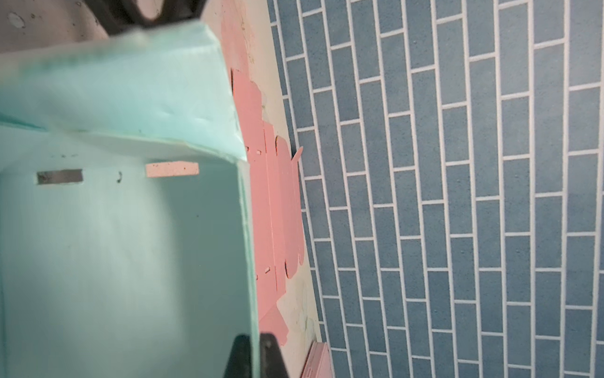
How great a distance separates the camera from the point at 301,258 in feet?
1.977

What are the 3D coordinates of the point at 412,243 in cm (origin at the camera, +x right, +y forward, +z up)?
(20.0, 64.9, -9.3)

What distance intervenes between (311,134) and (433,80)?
217mm

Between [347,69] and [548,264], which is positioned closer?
[347,69]

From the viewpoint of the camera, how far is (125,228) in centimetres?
10.8

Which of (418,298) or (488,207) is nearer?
(488,207)

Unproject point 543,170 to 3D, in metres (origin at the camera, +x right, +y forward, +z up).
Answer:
(0.375, 0.574, 0.032)

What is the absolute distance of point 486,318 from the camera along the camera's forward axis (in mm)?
669

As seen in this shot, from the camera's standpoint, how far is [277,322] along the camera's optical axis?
16.76 inches

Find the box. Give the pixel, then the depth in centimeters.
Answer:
[86,264], 10.9 centimeters

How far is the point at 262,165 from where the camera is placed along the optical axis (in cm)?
43.3

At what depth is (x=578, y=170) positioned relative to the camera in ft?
1.859

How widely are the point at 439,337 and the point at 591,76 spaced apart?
48.5 centimetres

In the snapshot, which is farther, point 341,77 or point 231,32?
point 341,77

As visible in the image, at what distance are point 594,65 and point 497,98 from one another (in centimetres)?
11.9

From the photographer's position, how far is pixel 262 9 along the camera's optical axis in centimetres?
50.0

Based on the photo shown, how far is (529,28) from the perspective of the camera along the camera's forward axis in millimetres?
517

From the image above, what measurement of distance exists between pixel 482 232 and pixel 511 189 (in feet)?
0.269
